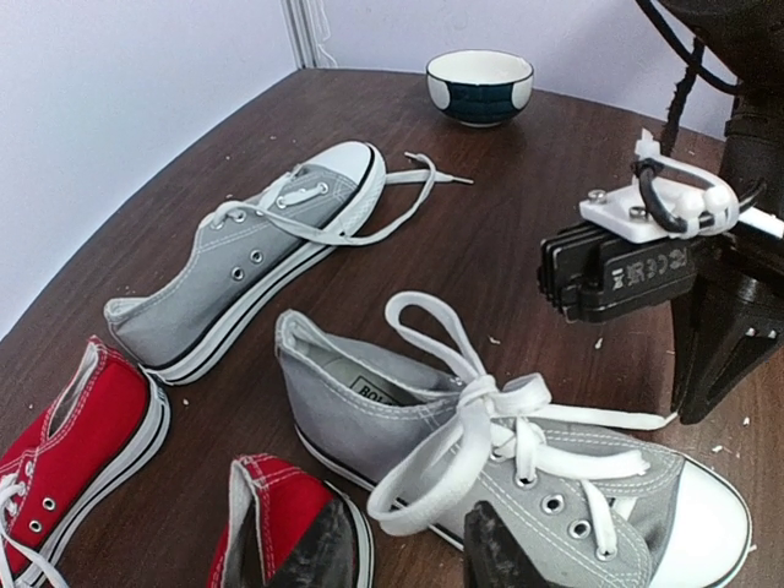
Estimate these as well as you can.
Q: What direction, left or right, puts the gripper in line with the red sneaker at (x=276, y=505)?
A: left
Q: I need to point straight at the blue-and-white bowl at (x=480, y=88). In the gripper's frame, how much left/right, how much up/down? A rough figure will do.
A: right: 7 cm, up: 13 cm
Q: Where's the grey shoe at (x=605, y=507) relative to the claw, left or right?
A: right
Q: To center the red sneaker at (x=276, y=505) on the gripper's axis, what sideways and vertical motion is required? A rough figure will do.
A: left: 5 cm, down: 4 cm
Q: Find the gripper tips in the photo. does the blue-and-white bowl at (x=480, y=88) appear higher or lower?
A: higher
